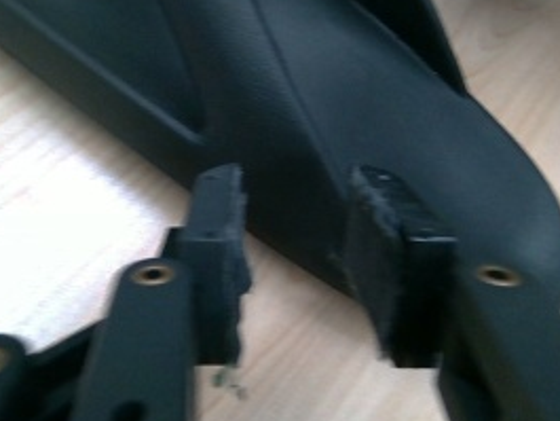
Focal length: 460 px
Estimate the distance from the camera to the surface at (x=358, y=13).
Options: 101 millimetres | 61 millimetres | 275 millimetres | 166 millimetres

166 millimetres

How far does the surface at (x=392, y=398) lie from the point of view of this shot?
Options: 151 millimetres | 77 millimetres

151 millimetres

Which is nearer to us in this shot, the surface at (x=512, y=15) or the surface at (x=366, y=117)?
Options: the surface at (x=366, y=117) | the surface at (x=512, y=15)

the surface at (x=366, y=117)

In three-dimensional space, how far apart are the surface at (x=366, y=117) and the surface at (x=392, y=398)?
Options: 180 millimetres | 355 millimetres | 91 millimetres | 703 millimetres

91 millimetres

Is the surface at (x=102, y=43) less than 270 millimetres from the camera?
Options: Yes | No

Yes

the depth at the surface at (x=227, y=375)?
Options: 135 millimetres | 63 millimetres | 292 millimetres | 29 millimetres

135 millimetres

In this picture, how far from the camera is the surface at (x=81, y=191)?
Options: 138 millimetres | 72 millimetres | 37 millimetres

138 millimetres

